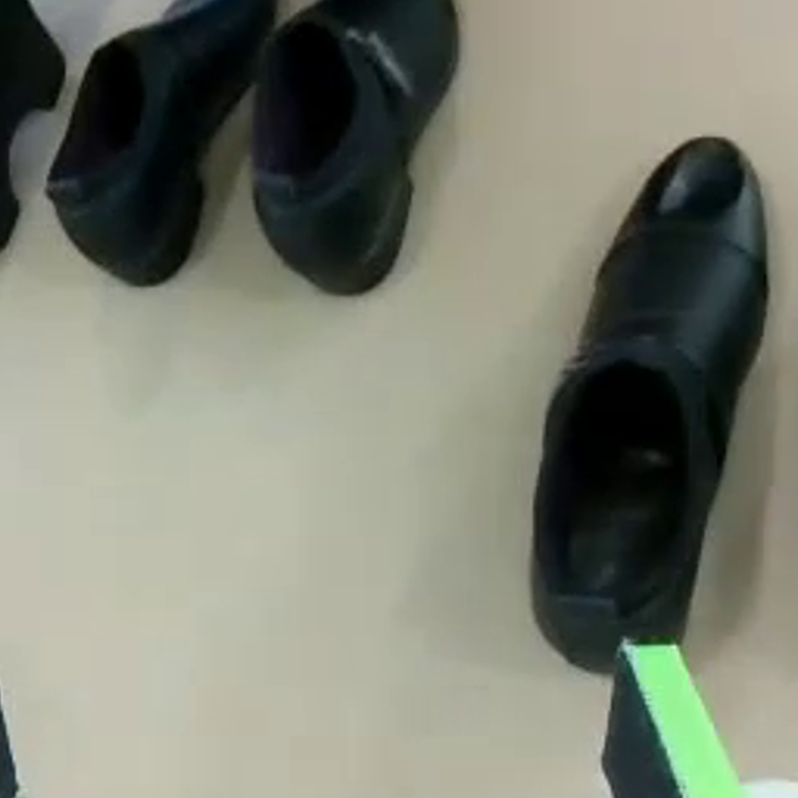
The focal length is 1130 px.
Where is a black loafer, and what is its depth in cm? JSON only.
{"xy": [160, 85], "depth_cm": 63.4}
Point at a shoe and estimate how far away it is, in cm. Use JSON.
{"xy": [640, 416], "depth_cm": 49.0}
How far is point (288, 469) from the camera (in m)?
0.608
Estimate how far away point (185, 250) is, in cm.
69.0
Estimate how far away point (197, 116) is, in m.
0.661
